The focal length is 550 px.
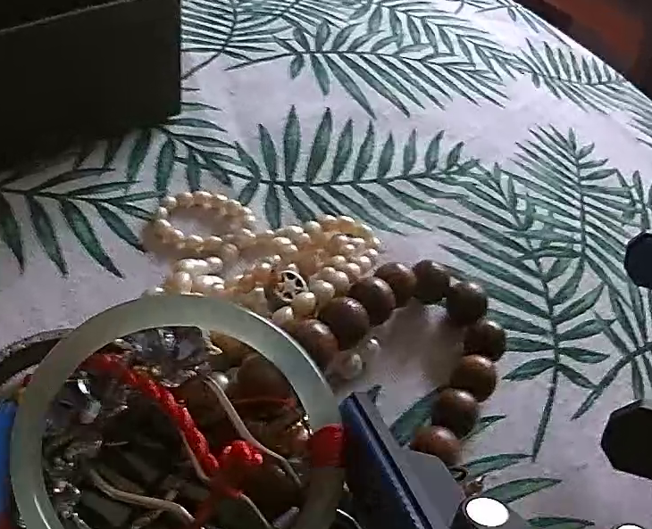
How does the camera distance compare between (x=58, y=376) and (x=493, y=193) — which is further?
(x=493, y=193)

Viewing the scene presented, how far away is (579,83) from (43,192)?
0.32m

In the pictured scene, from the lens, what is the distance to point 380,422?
10.7cm

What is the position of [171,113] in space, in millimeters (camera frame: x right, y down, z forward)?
(-60, -61, 207)

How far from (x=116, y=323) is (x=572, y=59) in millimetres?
350

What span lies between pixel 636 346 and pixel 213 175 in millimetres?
172

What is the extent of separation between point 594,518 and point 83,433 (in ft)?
0.47

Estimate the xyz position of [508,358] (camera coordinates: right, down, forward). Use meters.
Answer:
(0.060, 0.029, 0.168)

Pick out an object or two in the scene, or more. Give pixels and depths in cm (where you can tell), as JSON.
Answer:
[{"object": "pearl strand", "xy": [271, 253]}, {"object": "brown wooden bead bracelet", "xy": [449, 352]}, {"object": "open black box", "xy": [12, 84], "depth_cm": 15.2}]

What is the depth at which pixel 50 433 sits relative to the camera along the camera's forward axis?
10.5 cm

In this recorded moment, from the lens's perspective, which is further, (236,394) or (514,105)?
(514,105)

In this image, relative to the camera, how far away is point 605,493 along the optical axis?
143 mm

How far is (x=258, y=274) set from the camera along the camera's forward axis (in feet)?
0.48

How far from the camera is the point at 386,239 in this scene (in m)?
0.19

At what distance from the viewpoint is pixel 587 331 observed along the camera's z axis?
18.2 centimetres

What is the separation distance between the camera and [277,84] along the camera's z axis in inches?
9.53

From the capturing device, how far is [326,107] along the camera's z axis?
0.24 metres

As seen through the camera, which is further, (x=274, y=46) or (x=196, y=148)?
(x=274, y=46)
